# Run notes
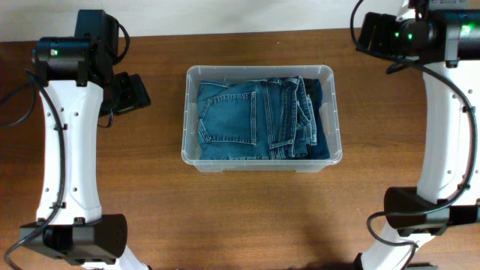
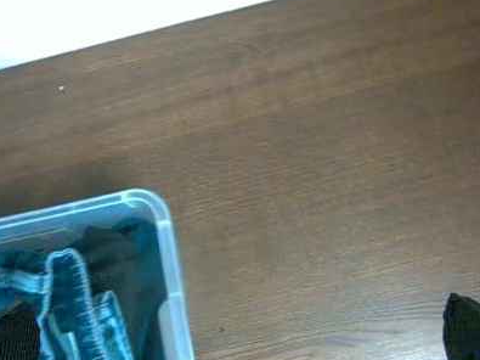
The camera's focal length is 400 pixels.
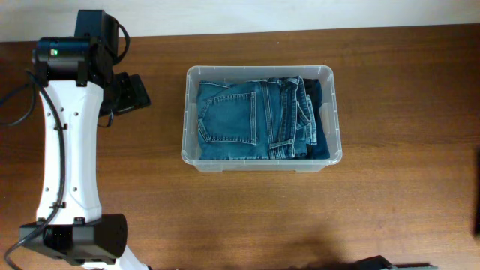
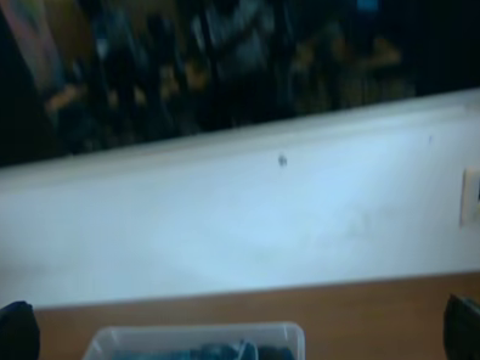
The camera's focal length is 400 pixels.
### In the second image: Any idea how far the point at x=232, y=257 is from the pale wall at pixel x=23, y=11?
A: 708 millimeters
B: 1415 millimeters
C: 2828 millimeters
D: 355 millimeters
D

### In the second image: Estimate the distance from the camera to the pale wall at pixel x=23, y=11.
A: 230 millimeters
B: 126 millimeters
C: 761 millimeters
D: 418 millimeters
D

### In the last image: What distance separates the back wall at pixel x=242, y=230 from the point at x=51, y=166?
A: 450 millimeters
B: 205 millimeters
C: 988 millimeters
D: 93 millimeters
A

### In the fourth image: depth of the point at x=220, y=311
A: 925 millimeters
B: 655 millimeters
A

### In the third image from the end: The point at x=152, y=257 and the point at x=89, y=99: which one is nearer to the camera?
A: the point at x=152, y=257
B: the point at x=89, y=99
A

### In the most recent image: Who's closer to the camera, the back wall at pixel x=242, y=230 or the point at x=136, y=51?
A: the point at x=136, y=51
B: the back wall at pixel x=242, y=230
A

